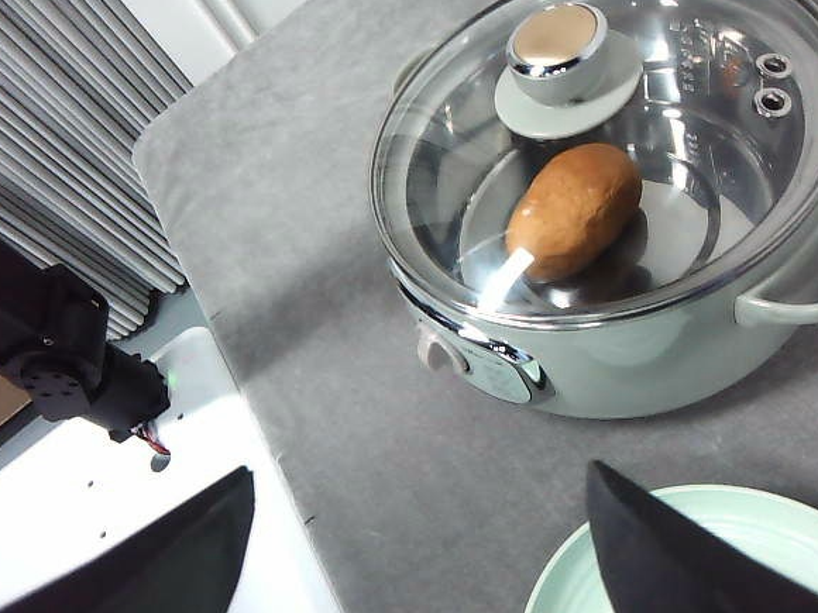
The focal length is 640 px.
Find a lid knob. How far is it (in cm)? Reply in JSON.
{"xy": [556, 48], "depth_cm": 28.8}
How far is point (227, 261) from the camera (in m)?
0.60
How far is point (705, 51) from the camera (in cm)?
35.7
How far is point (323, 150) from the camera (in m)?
0.62
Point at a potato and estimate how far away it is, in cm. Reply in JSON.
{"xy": [578, 203], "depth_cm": 35.8}
